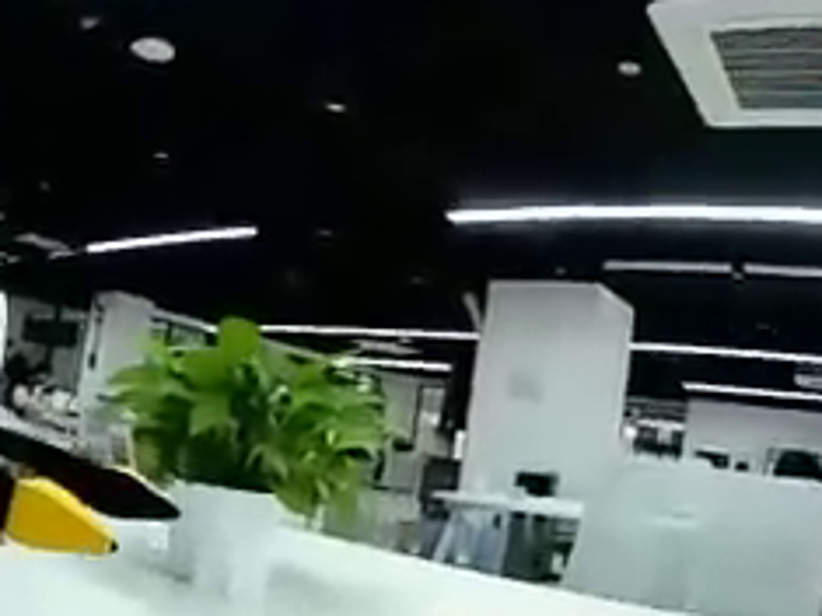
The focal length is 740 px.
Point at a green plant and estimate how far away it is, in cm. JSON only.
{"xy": [236, 411], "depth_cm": 83.8}
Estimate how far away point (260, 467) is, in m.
0.853
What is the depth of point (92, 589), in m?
0.754
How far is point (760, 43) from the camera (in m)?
2.162
